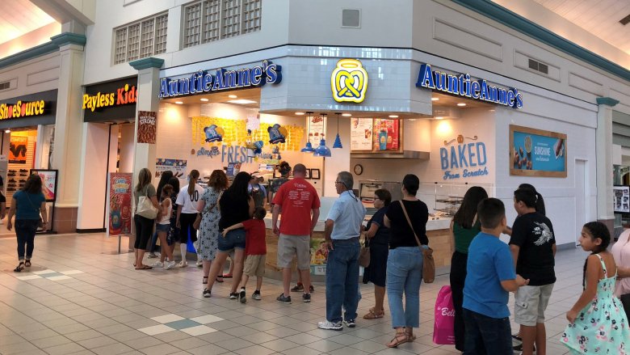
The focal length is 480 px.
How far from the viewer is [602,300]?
3756 mm

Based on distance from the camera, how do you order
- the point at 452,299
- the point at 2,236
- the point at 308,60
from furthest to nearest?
the point at 2,236, the point at 308,60, the point at 452,299

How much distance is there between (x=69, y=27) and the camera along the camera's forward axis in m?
13.7

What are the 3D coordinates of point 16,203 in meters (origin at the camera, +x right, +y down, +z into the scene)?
(-5.01, 0.43, 8.11)

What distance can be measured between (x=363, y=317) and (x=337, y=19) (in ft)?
18.0

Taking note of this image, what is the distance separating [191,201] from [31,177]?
8.86ft

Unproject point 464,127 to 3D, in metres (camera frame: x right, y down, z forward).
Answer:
(3.42, -1.15, 11.09)

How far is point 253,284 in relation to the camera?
25.5ft

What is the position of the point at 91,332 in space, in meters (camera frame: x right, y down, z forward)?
(-2.36, 1.64, 5.10)

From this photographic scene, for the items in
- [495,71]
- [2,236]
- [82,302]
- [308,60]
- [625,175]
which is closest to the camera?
[82,302]

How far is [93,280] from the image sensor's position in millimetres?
7707

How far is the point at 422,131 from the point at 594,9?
6.55 m

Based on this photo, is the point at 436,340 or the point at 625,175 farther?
the point at 625,175

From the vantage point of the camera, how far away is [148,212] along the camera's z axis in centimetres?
857

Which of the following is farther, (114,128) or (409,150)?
(114,128)

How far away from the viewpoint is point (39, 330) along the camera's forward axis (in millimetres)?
5137

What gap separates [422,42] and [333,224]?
5133 millimetres

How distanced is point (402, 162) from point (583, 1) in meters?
6.70

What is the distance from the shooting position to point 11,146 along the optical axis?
1870 centimetres

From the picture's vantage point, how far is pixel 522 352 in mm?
4262

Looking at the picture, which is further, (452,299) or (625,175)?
(625,175)

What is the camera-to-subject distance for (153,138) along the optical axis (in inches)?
416

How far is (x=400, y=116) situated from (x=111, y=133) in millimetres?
8788
